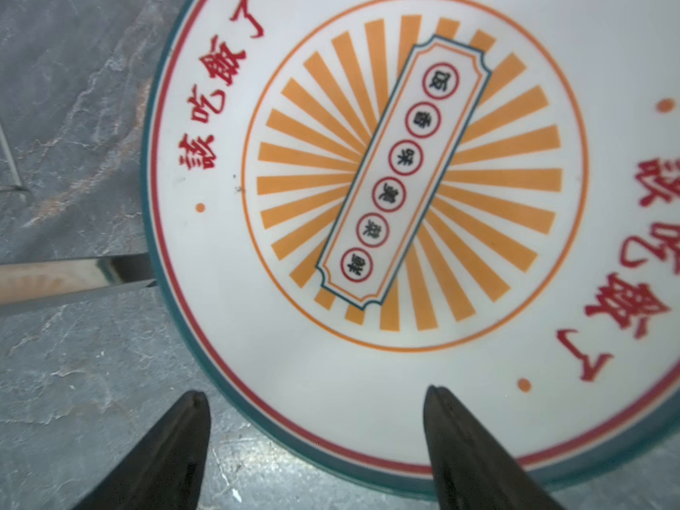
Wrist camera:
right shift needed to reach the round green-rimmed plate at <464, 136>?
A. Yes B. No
A
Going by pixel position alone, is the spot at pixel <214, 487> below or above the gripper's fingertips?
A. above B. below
B
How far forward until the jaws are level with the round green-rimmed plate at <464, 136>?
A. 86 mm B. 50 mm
B
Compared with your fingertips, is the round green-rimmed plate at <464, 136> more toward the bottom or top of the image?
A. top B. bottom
A
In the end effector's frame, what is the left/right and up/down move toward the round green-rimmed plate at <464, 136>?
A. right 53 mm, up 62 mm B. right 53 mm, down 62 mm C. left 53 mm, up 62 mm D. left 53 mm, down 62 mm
A
